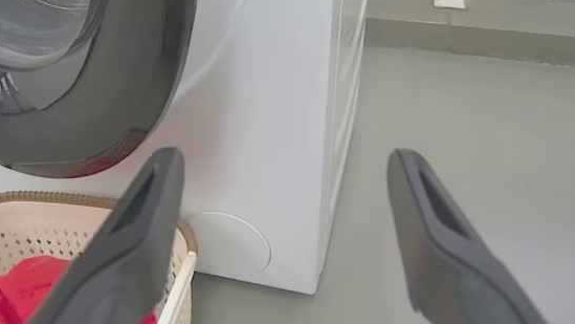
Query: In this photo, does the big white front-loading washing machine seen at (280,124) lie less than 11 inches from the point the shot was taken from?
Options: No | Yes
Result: No
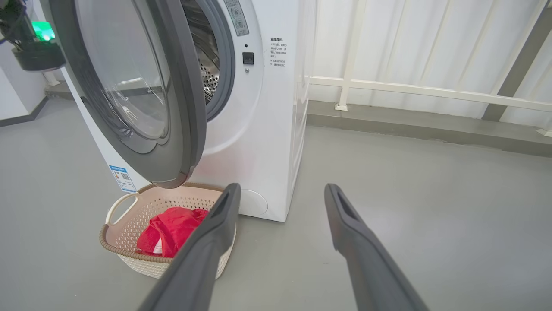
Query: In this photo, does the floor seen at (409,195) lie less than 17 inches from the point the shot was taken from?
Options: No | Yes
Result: No
